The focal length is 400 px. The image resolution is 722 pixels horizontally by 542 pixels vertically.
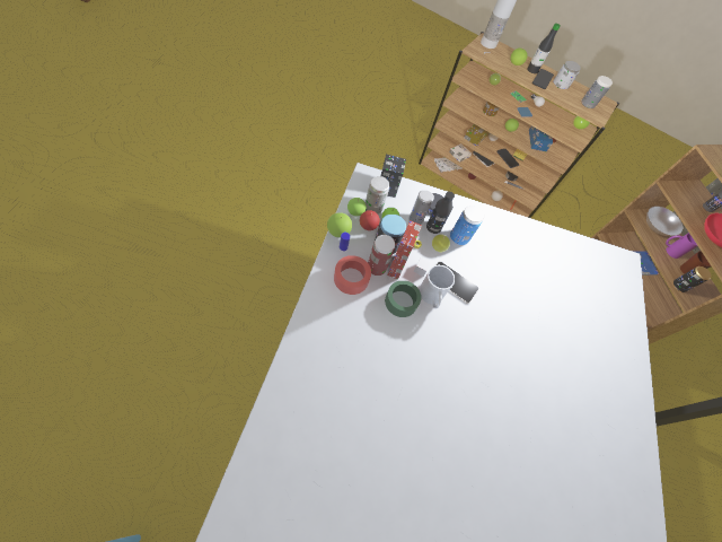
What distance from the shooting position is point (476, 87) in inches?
86.87

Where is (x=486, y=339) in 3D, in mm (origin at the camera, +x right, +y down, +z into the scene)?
(385, 209, 1216)

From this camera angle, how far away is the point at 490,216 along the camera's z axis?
1465mm

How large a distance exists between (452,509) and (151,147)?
8.448ft

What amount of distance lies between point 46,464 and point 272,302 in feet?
3.725

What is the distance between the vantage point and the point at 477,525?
0.966 metres

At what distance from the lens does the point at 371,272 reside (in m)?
1.261

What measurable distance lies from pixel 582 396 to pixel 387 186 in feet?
2.843

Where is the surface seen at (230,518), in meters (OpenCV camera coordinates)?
(-0.297, 0.564, 0.904)

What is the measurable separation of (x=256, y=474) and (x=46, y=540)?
1.212 meters

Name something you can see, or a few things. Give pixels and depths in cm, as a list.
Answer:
- bottle [440, 213]: 129.7 cm
- jar [381, 254]: 116.1 cm

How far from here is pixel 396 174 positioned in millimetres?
1345

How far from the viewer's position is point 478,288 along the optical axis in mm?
1293

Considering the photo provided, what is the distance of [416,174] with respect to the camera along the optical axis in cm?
271.6

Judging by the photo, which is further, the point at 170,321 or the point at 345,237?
the point at 170,321

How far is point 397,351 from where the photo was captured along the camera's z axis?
1.156 m

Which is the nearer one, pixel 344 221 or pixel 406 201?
pixel 344 221

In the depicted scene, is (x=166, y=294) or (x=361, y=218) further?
(x=166, y=294)
